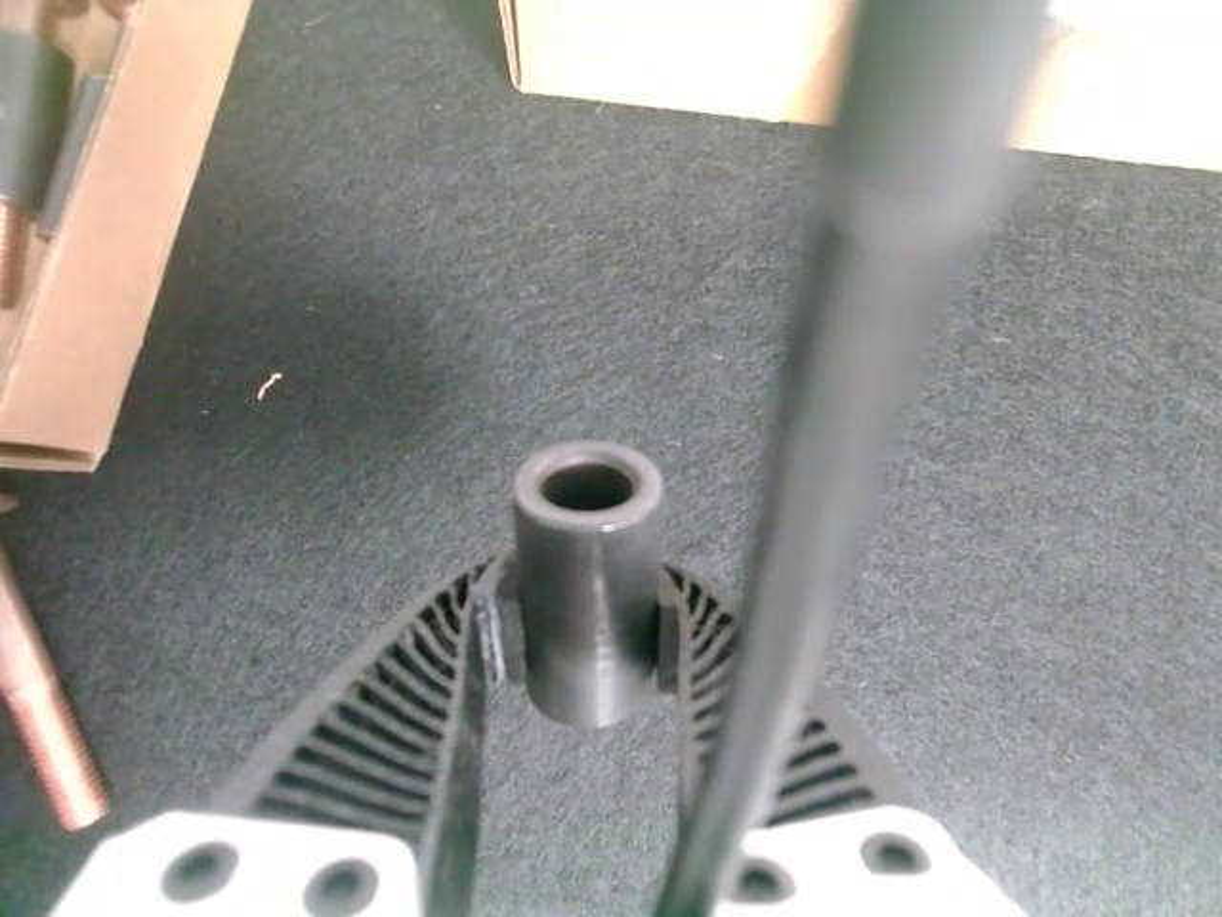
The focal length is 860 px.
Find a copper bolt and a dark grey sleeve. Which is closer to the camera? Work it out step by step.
Copper bolt: at (44, 715), depth ≈ 17.6 cm
Dark grey sleeve: at (587, 554), depth ≈ 10.7 cm
Depths: 10.7 < 17.6
Answer: dark grey sleeve
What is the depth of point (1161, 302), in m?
0.21
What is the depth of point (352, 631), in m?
0.19
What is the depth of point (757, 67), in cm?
19.3
